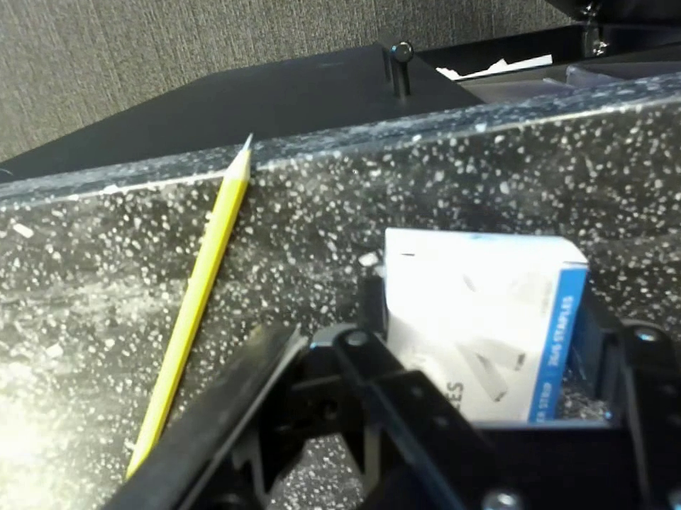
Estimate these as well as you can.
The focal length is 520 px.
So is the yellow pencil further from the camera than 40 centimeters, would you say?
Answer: No.
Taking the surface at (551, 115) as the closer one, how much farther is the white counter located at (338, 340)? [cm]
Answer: Not found.
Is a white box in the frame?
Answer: Yes.
